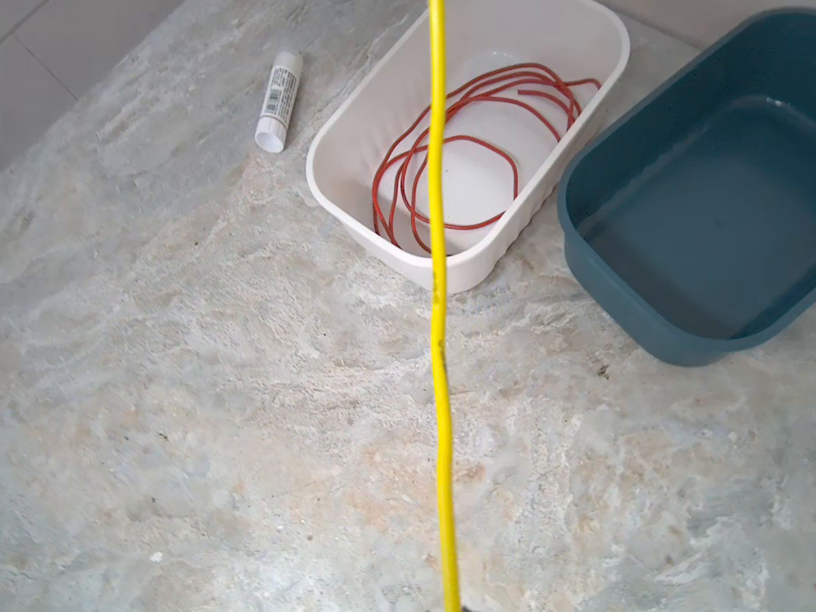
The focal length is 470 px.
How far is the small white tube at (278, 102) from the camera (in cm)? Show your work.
Actual span ≈ 9.6 cm
Edges: (267, 151), (291, 51)
Span in the image = √((291 − 267)² + (151 − 51)²) = 103 px
Distance = focal length × actual span / span in the image = 470 × 9.6 / 103 = 43.8 cm
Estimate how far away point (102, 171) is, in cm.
46.7
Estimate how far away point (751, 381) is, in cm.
32.5
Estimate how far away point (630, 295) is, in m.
0.284
